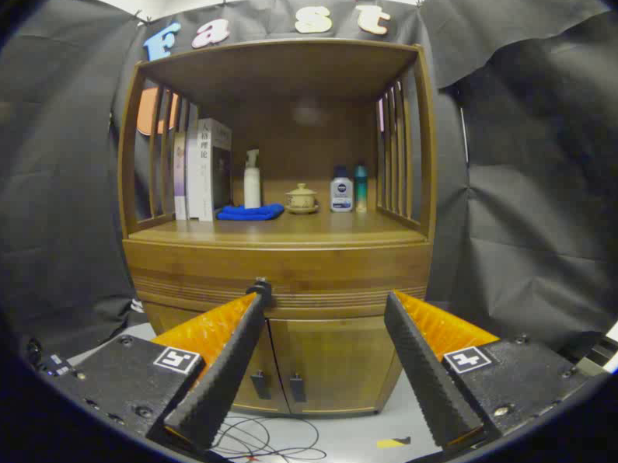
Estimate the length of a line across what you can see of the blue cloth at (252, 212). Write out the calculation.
Real span ≈ 17.4 cm
Opposite edges: (217, 214), (282, 211)
Span in pixels = √((282 - 217)² + (214 - 211)²) = 65 px
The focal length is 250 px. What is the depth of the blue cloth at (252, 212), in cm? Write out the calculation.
Depth = focal length × real span / span in pixels = 250 × 17.4 / 65 = 66.9 cm
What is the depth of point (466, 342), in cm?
7.7
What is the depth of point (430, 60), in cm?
99.0
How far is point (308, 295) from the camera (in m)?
0.370
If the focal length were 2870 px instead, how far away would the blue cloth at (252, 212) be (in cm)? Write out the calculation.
Depth = focal length × real span / span in pixels = 2870 × 17.4 / 65 = 768.3 cm
